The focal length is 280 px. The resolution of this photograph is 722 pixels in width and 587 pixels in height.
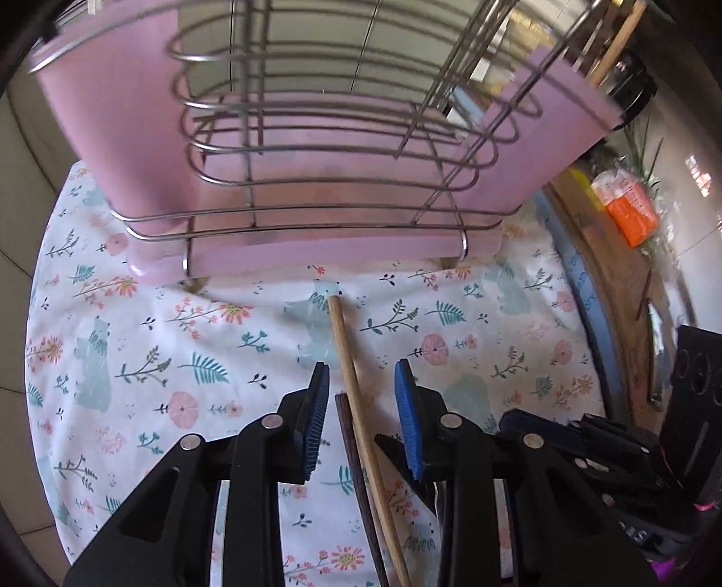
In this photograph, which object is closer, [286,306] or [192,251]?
[192,251]

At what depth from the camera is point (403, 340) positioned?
7.08 inches

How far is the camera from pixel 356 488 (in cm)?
13.4

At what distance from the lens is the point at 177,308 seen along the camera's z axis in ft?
0.48

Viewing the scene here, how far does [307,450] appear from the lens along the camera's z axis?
7.2 centimetres

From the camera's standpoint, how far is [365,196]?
17.3 cm

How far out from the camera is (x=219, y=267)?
138 millimetres

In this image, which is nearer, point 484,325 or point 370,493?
point 370,493

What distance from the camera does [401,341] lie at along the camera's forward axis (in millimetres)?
179

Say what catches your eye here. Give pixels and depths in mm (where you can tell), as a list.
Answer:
- floral cloth (136, 339): 133 mm
- light wooden chopstick (357, 402): 147 mm
- pink wire rack (316, 181)
- dark chopstick (357, 479): 136 mm
- orange packet (630, 212)

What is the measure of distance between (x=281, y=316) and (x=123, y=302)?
0.12 m

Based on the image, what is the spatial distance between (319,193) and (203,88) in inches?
31.38

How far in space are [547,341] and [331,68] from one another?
0.91m

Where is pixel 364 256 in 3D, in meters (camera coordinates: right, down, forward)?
(0.001, -0.025, 0.169)

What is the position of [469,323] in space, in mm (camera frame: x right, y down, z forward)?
(81, 20, 199)

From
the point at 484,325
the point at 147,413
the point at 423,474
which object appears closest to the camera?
the point at 423,474

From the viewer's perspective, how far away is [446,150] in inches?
8.04

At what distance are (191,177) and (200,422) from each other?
13.3cm
